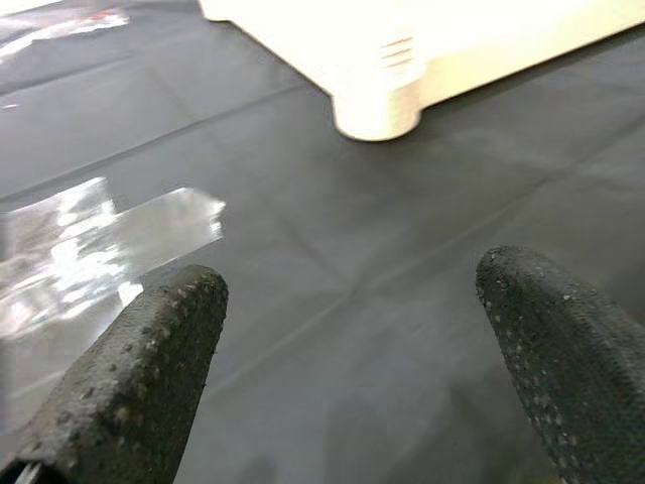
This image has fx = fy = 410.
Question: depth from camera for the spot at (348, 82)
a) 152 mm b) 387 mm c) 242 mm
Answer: c

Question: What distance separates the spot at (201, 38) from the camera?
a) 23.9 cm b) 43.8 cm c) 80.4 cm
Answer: b

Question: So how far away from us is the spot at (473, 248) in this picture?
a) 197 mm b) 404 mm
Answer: a

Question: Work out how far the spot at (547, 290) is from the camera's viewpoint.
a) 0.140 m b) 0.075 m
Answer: b

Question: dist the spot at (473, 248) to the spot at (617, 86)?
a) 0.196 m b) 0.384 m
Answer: a

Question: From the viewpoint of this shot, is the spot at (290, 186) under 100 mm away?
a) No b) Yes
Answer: a

